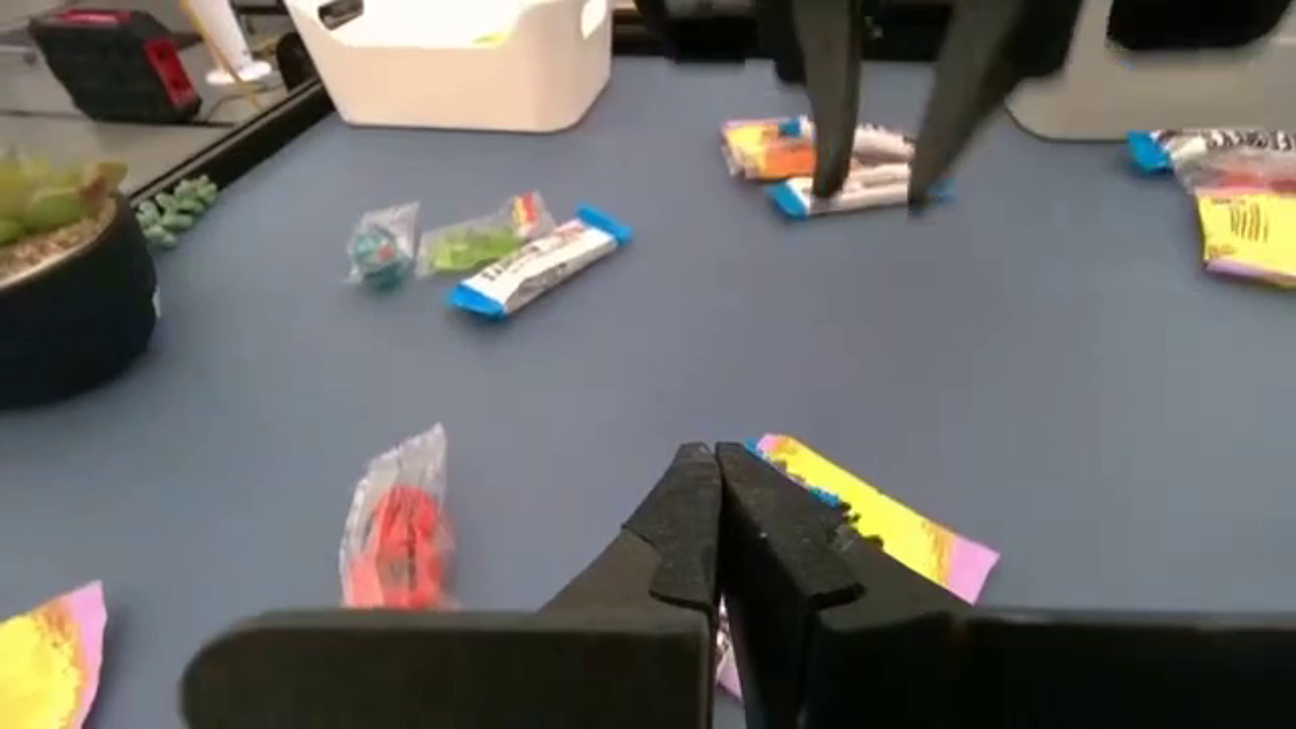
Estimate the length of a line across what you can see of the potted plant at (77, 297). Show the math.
Real span ≈ 8.5 cm
Opposite edges: (77, 167), (77, 391)
Apparent span = 391 - 167 = 224 px
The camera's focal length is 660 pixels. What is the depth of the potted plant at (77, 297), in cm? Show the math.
Distance = focal length × real span / apparent span = 660 × 8.5 / 224 = 25.0 cm
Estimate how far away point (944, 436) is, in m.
0.225
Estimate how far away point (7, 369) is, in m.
0.231
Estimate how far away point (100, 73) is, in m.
2.637
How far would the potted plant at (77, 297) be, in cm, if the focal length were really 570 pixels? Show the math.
Distance = focal length × real span / apparent span = 570 × 8.5 / 224 = 21.6 cm
